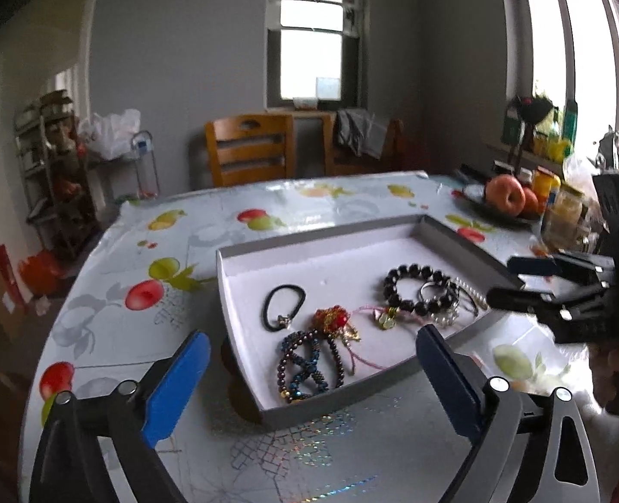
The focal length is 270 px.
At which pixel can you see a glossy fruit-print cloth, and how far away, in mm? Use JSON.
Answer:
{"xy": [162, 248], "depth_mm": 351}

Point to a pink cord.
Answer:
(353, 358)

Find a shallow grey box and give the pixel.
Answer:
[244,347]

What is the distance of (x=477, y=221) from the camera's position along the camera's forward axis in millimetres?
451

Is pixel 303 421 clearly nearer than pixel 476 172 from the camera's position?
Yes

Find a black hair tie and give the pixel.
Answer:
[283,306]

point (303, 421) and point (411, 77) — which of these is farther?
point (411, 77)

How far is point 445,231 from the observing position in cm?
34.0

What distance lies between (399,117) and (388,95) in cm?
14.2

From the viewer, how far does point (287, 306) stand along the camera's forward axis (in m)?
0.254

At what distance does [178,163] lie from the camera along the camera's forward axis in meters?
1.135

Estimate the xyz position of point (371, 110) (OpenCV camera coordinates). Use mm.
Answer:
(331, -767, 1274)

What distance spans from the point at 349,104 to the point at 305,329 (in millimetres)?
1447

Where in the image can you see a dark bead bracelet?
(417, 284)

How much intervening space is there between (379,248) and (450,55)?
1.339 m

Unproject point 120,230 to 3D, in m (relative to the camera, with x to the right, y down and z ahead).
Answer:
(-0.351, -0.042, 0.404)

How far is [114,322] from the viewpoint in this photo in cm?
22.2

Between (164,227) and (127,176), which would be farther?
(127,176)

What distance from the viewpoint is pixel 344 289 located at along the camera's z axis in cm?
27.8

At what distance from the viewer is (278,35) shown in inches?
40.92

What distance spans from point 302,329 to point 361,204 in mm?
323

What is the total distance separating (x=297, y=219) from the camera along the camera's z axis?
43.3 cm
